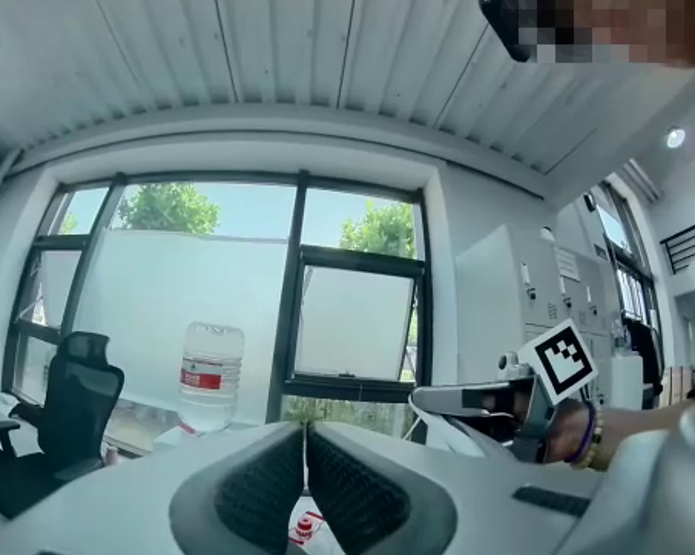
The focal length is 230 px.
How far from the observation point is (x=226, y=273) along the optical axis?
1560 millimetres

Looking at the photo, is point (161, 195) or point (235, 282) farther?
point (161, 195)

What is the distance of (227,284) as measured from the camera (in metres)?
1.537

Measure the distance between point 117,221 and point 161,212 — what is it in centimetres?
50.5

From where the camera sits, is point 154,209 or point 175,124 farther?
point 154,209

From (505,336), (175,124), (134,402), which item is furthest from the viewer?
(175,124)

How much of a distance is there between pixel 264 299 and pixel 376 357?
0.921m

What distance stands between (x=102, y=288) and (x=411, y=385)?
2584 mm

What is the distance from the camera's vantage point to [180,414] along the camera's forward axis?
0.657 meters

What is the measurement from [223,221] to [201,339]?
124.3 centimetres

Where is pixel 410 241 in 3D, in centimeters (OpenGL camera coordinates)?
(52.7, 30.5, -196.8)

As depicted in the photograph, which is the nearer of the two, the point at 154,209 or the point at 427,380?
the point at 427,380

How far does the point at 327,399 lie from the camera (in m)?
1.305

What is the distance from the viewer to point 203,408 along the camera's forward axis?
67.5 centimetres

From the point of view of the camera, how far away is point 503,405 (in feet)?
0.702

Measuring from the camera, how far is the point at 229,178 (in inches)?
71.28

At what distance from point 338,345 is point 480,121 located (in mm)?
2157

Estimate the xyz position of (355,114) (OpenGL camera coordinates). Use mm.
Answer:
(97, 1284, -1687)

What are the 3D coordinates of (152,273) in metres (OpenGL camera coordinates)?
(-1.508, 0.077, -1.439)

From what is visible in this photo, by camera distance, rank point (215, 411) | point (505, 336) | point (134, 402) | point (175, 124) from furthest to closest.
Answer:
1. point (175, 124)
2. point (134, 402)
3. point (505, 336)
4. point (215, 411)

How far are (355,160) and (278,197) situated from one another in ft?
2.247

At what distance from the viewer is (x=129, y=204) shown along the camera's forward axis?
62.84 inches

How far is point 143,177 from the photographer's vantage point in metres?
1.677
